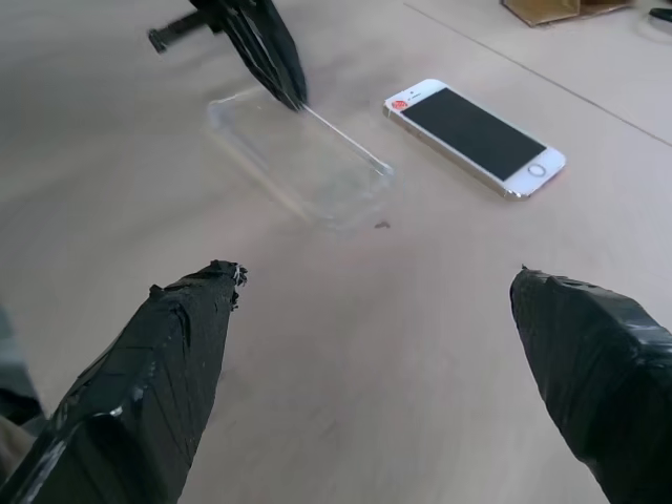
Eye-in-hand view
[request] What's the range from the camera to the spot at pixel <227, 303> (millimetres)?
[reply] 98
[request] Between the spot at pixel <348, 214> and the spot at pixel <566, 431>, which is further from where the shot was taken?
[reply] spot at pixel <348, 214>
[request] Length of the straight line joining the spot at pixel <439, 449> and the spot at pixel <617, 251> (millimetres)?
[reply] 149
[request] How far from the camera would you say the spot at pixel <336, 147> is (millimetres)?
[reply] 280
[request] The spot at pixel <439, 449> — depth (millimetres)?
[reply] 169
[request] How much distance separates the camera from the spot at pixel <617, 251> (millimetres)?
[reply] 224
